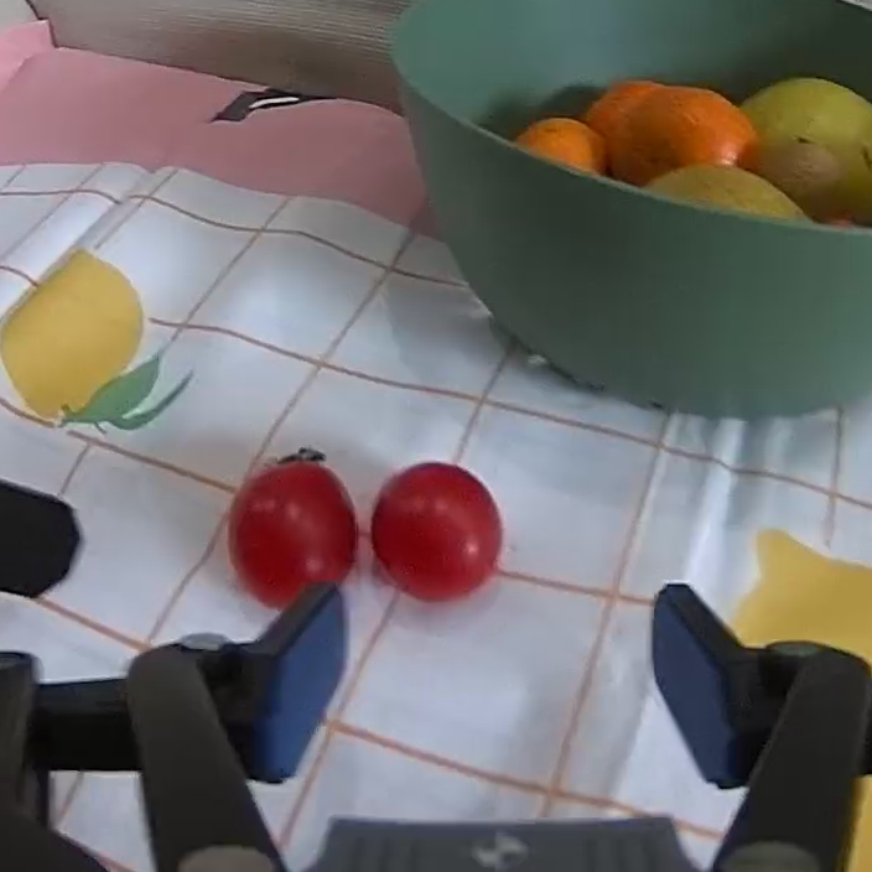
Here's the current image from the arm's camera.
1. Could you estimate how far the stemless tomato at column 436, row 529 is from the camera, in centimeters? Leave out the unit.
19.9
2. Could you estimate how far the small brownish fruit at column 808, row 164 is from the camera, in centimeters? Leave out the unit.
25.0
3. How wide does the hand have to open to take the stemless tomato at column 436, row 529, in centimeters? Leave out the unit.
3.0
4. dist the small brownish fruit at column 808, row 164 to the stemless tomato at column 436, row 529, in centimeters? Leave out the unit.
14.7
